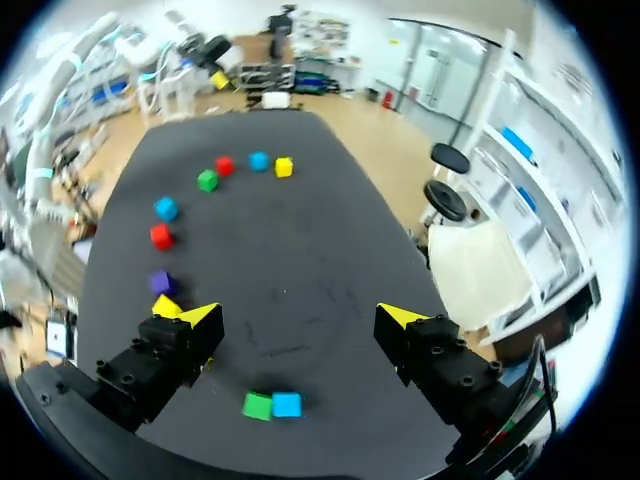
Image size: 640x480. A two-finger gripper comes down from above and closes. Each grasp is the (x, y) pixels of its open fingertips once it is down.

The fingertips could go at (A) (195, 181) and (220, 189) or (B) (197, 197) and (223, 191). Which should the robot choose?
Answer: A

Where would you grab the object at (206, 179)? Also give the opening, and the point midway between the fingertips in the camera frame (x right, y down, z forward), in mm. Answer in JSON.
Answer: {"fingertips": [[196, 186], [221, 181]], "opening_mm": 57, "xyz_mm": [-210, -105, 414]}

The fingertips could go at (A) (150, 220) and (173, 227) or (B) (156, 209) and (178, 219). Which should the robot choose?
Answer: B

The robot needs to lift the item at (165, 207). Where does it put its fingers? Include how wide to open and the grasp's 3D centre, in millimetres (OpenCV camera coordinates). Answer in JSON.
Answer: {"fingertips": [[155, 219], [181, 205]], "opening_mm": 61, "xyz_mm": [-270, -39, 351]}

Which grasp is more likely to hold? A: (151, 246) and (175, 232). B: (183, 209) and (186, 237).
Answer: A

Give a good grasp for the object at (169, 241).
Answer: [[151, 245], [176, 234]]

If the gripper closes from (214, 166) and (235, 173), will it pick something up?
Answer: Yes

